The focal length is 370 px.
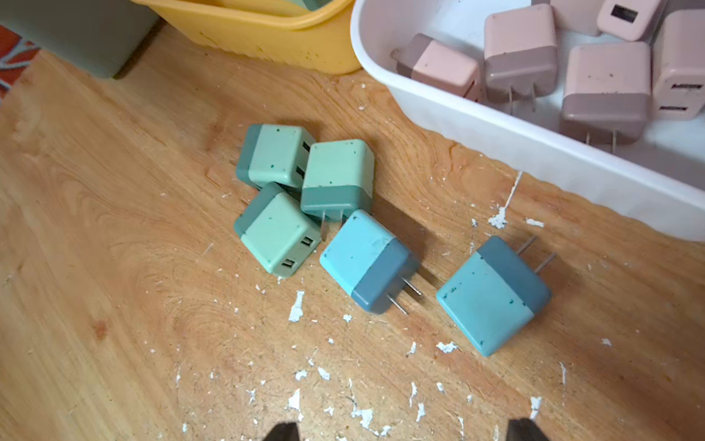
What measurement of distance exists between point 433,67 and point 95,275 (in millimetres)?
318

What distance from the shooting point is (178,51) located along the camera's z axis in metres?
0.39

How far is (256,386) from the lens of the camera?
0.804ft

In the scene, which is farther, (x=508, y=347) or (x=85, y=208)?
(x=85, y=208)

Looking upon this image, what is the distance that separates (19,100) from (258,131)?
1.258 ft

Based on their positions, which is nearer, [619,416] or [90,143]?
[619,416]

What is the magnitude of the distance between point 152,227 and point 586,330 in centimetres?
32.7

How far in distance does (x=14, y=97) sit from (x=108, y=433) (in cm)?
40.7

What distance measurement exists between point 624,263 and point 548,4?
0.15 metres

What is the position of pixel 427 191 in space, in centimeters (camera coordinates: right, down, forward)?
(5.0, -1.7, 23.6)

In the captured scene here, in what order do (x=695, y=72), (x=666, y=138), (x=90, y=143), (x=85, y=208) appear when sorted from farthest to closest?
(x=90, y=143), (x=85, y=208), (x=666, y=138), (x=695, y=72)

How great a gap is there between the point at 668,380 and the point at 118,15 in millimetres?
501

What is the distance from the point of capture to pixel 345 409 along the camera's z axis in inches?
8.52

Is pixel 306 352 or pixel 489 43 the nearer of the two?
pixel 489 43

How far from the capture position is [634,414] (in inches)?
6.13

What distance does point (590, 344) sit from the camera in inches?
6.77

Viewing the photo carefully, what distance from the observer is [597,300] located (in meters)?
0.18

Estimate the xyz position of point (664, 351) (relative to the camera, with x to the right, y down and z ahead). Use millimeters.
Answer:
(152, 59, 158)

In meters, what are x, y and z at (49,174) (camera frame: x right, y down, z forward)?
(-0.297, -0.041, 0.413)

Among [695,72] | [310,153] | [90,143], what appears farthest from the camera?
[90,143]

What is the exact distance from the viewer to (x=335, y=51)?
258 mm

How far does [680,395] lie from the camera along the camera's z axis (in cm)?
15.0

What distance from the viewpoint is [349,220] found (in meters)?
0.22
